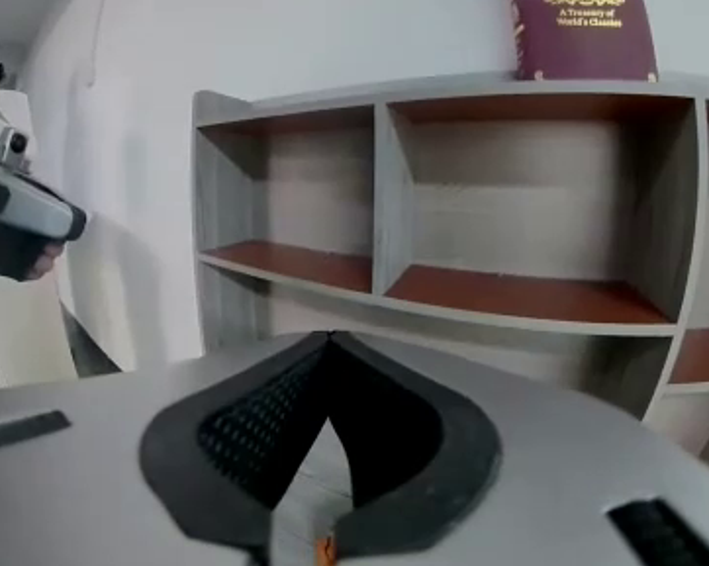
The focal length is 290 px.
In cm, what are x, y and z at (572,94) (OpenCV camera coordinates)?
(20.0, -15.1, 19.2)

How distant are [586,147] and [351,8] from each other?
40.4 centimetres

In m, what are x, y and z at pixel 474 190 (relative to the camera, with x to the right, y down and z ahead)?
(0.162, -0.115, 0.364)

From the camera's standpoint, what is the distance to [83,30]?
2.422ft

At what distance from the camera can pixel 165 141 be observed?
604 millimetres

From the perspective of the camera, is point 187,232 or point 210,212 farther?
point 187,232

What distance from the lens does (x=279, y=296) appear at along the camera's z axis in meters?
0.567

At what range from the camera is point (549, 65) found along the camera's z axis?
0.753ft

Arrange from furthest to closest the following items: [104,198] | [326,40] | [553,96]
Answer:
[104,198] > [326,40] > [553,96]

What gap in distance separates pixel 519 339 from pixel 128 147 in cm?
108.8

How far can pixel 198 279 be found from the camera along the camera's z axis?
464 mm

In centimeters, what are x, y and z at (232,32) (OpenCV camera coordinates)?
(-25.7, -50.3, 43.0)

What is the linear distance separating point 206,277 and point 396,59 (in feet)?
1.522

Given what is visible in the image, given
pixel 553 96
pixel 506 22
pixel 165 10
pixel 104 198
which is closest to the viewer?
pixel 553 96

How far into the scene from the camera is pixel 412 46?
0.322 m

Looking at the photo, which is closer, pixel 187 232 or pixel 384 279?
pixel 384 279

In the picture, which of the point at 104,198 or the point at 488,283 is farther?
the point at 104,198

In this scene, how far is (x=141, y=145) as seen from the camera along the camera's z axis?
0.658 metres

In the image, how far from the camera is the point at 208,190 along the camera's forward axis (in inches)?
17.03

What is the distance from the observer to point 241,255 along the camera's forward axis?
45.3cm

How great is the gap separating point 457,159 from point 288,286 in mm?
364

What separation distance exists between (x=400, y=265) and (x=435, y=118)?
19.3 centimetres

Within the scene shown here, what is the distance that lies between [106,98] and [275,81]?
2.813 ft
